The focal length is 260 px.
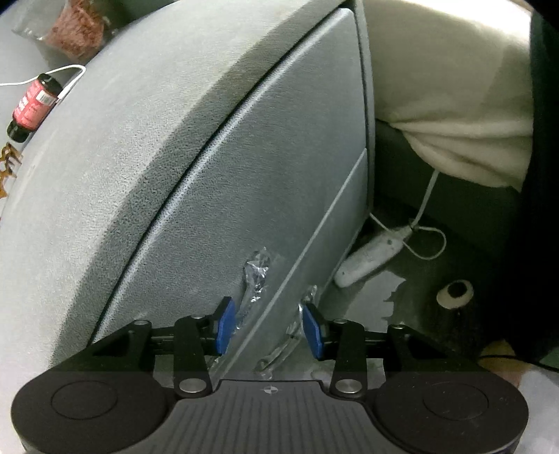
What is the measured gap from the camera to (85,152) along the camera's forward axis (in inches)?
5.98

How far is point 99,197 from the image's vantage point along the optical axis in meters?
0.123

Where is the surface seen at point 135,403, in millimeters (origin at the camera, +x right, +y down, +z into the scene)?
(-30, 36, 50)

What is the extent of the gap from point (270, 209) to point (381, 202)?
14.59 inches

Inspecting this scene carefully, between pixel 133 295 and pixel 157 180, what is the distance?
0.066 m

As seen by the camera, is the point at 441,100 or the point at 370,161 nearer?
the point at 441,100

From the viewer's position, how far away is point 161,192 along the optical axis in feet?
0.417

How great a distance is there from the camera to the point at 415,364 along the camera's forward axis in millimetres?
67

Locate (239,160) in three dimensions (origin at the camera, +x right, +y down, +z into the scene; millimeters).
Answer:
(-16, -54, 158)

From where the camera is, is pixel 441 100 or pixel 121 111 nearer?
pixel 121 111

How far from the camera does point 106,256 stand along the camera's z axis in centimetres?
11.9

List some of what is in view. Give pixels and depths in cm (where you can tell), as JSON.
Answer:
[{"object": "foil-wrapped handle", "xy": [257, 276]}, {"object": "top drawer", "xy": [280, 182], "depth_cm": 20.2}]

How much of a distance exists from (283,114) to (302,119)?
25mm

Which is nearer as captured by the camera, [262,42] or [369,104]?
[262,42]

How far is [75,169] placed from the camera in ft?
0.491

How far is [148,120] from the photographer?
12.5 cm

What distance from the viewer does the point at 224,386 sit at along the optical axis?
61 mm

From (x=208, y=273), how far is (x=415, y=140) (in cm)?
33.5
